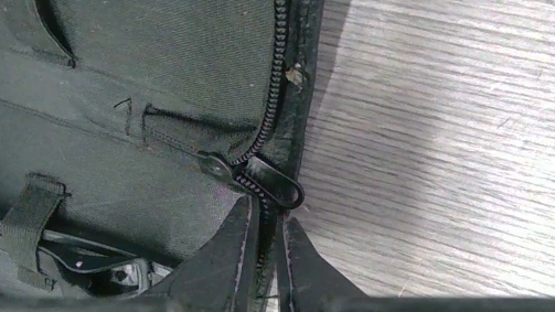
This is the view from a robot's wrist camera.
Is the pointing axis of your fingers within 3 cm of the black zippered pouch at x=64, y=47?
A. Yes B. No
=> B
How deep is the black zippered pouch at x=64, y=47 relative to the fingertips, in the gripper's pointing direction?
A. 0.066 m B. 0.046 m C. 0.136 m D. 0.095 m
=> B
